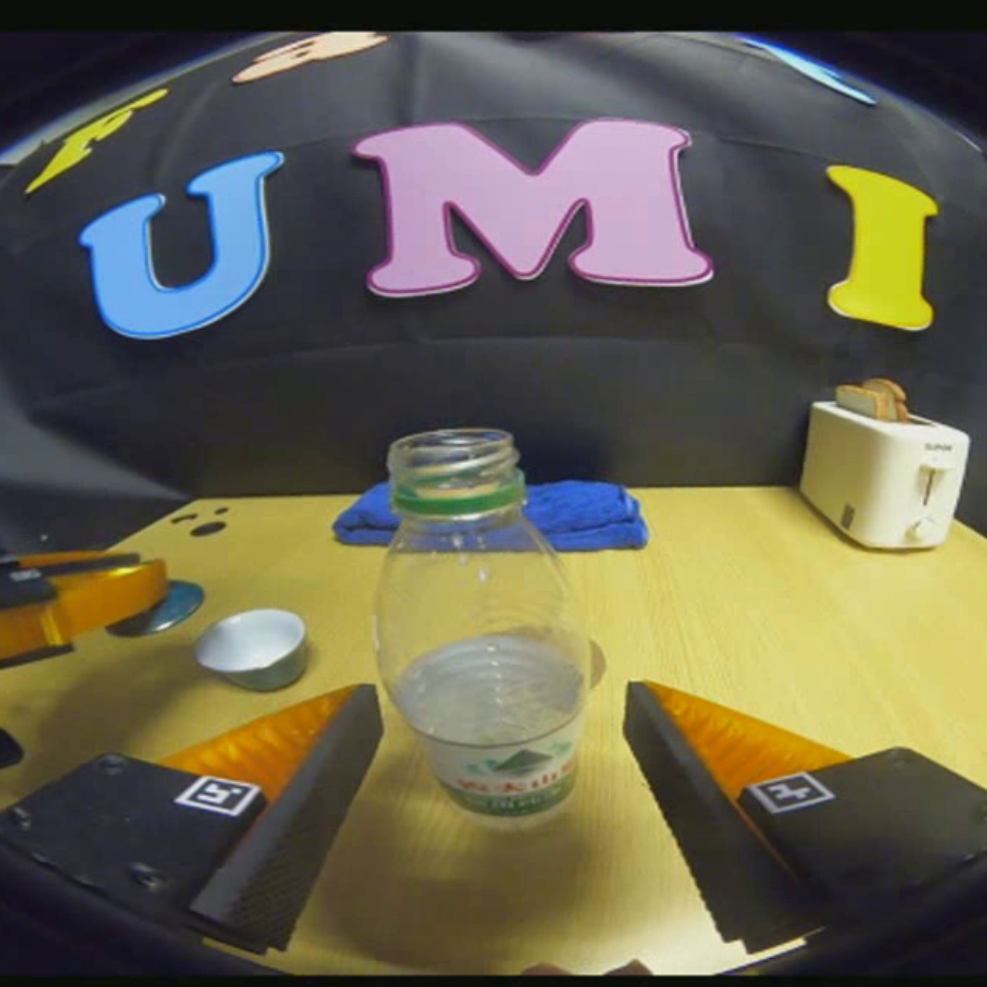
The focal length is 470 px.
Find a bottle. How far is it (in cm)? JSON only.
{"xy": [481, 645], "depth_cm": 12.9}
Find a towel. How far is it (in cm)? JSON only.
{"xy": [585, 514], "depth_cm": 51.4}
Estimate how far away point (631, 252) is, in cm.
39.0
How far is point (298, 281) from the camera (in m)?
0.43
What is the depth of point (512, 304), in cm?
45.9
